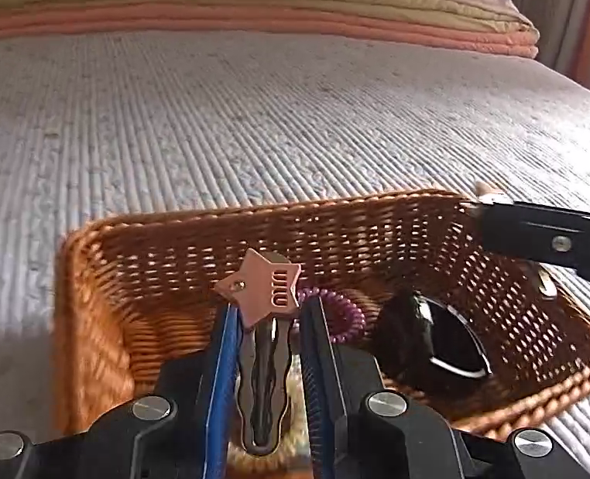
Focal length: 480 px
the surface at (240, 26) camera distance - 38.2 inches
the surface at (467, 23) depth - 47.5 inches
the surface at (137, 381) camera range - 9.4 inches
estimated depth of the surface at (289, 18) - 39.7 inches
foreground pick, the surface at (297, 254) vs the surface at (17, 181) - The surface at (297, 254)
point-to-point distance the surface at (289, 18)–the surface at (297, 254) - 34.1 inches
depth of the surface at (379, 419) - 3.0 inches
distance the surface at (137, 381) to the surface at (17, 181) - 10.3 inches
